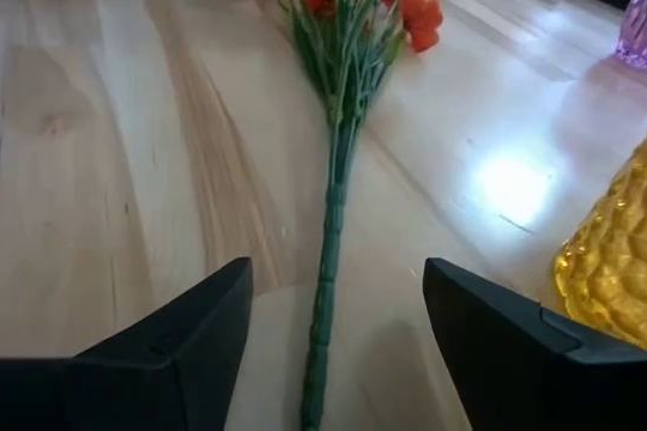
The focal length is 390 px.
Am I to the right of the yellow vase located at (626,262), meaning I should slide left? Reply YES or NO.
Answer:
NO
